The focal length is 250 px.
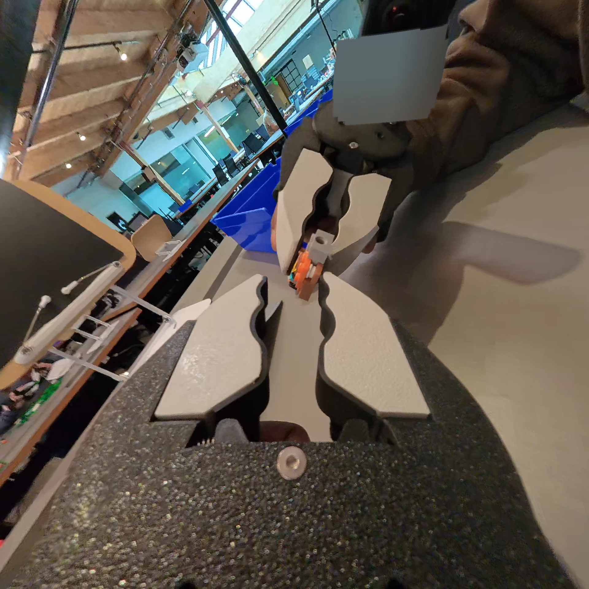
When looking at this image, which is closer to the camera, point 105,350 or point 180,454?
point 180,454

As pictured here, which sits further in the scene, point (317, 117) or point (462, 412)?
point (317, 117)

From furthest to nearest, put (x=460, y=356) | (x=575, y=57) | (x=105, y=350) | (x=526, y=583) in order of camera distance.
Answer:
(x=105, y=350)
(x=575, y=57)
(x=460, y=356)
(x=526, y=583)

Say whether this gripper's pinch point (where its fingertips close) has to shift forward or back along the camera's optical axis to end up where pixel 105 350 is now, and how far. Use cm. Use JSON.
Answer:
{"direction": "forward", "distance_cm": 125.7}

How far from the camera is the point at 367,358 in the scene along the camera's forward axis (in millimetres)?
78

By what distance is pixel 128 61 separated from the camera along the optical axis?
4.76 m

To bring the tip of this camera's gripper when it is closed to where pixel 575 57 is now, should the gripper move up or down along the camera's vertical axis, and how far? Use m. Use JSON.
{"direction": "up", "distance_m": 0.211}

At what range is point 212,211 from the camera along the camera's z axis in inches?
90.98

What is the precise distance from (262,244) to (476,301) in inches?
14.58

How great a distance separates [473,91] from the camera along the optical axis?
26.3 centimetres

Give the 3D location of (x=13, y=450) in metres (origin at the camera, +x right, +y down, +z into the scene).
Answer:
(-1.299, 0.722, 1.143)

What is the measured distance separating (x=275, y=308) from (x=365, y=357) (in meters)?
0.26

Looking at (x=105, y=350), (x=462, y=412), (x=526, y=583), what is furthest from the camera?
(x=105, y=350)

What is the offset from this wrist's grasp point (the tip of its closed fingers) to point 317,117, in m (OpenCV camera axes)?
(0.017, -0.122, 0.040)

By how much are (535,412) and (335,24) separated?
7.31 m

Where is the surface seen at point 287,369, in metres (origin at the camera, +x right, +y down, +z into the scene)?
(-0.007, 0.078, 0.257)

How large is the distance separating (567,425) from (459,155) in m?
0.28

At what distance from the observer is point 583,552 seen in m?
0.10

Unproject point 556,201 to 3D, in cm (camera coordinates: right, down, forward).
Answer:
(21.5, -7.7, 20.3)

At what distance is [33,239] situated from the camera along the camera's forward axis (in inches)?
16.93

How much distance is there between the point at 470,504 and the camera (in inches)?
1.75

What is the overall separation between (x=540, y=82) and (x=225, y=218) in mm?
451

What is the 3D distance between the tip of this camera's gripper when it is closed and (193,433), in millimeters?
98

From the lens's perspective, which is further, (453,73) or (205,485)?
(453,73)

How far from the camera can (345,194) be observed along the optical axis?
0.574 ft

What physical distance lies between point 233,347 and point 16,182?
647 millimetres

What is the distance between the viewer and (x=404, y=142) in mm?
182
